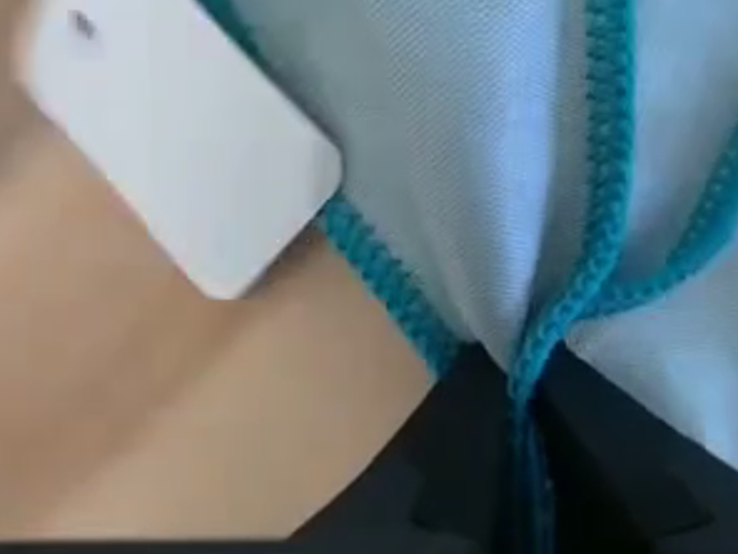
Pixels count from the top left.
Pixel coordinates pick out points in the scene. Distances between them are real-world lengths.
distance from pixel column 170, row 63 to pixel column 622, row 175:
65mm
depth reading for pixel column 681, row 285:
110mm
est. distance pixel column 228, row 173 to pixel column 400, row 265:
28mm
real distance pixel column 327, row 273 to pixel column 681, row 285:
51mm
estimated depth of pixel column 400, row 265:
115mm
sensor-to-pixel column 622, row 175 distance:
105mm
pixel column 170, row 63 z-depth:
116mm
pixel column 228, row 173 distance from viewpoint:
117mm
